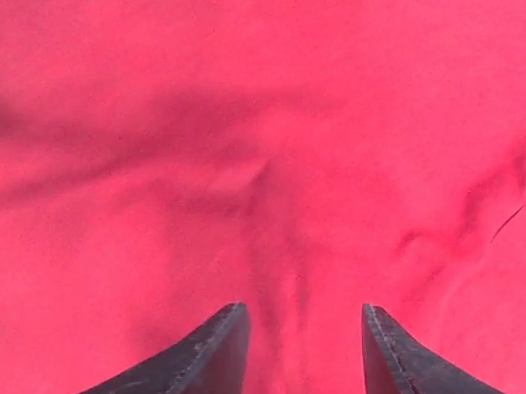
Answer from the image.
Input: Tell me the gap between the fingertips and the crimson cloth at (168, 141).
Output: That's about 8.4 centimetres.
